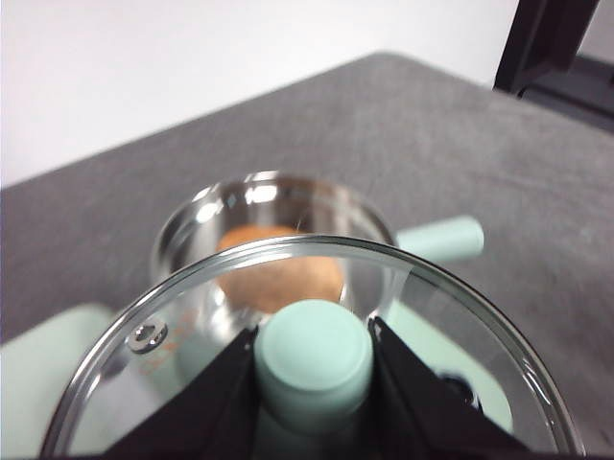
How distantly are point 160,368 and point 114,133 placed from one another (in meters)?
0.542

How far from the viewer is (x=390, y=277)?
0.175 meters

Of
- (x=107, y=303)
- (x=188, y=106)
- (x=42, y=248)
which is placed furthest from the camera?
(x=188, y=106)

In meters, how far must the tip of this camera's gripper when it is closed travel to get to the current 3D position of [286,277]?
0.053

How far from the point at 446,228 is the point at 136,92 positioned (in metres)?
0.471

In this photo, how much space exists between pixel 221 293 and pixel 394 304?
68 mm

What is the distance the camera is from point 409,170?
606 mm

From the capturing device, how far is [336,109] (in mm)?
725

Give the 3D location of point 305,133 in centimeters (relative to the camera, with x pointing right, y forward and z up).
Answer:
(-1.3, 66.4, 14.8)

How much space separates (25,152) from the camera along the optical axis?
0.539m

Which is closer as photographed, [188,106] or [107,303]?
[107,303]

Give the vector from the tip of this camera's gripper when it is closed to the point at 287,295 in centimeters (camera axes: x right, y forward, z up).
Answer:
(-1.2, 4.9, 0.4)

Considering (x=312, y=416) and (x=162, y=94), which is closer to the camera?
(x=312, y=416)

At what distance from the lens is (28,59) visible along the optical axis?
490mm

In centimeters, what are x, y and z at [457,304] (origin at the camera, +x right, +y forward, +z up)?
(5.4, 16.4, -2.8)

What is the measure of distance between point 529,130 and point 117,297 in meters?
0.641

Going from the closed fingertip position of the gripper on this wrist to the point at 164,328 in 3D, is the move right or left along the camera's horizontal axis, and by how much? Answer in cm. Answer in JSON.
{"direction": "left", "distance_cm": 5.4}

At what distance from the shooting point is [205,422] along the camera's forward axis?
75 millimetres

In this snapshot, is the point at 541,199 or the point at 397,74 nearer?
the point at 541,199

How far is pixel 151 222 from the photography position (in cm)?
50.1

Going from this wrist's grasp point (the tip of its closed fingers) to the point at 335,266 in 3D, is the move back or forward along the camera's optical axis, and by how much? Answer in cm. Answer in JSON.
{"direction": "forward", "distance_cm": 5.4}

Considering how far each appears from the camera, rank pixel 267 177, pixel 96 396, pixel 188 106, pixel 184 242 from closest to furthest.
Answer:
pixel 96 396
pixel 184 242
pixel 267 177
pixel 188 106

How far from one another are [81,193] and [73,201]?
18mm

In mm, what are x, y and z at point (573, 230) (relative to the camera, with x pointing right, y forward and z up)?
(311, 527, 0)

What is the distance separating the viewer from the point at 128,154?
1.973 ft

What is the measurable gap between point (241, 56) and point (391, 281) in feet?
1.994

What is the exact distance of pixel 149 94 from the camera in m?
0.612
